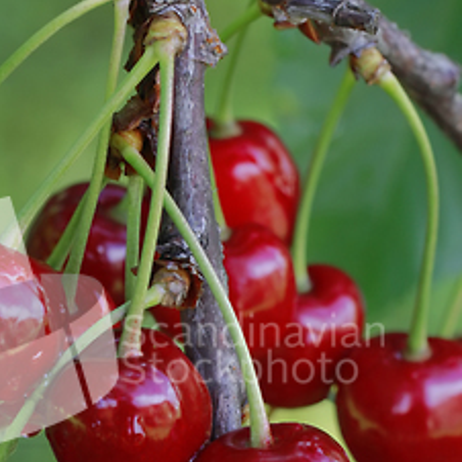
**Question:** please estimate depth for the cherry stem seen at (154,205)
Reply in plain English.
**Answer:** 218 mm or so.

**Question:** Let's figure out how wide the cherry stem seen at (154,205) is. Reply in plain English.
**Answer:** Somewhere near 2 mm.

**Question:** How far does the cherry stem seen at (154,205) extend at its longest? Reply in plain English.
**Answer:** Approximately 44 mm.

